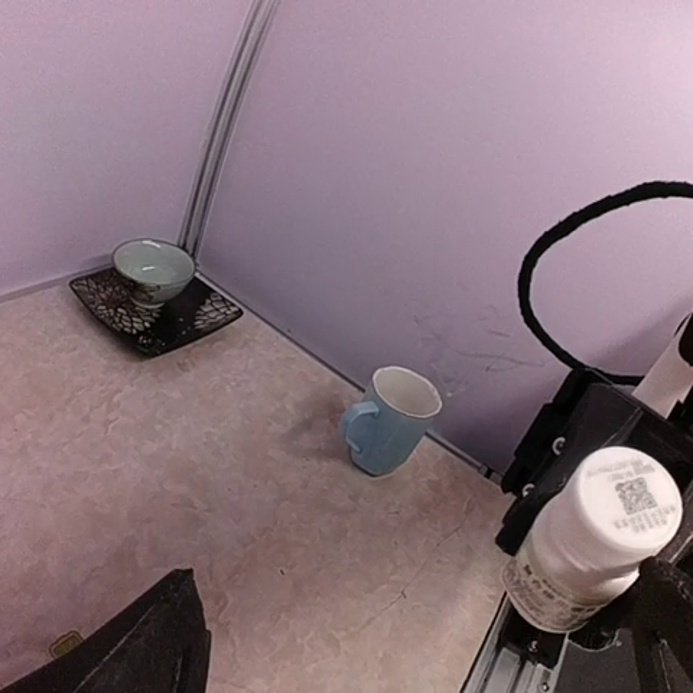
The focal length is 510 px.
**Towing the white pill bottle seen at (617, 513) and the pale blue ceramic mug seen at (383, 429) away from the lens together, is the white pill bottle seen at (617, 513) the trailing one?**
Yes.

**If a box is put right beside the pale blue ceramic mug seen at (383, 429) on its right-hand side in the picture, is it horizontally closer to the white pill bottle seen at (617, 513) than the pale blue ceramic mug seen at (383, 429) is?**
Yes.

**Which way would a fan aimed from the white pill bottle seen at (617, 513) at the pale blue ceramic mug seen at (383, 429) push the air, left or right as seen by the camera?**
Left.

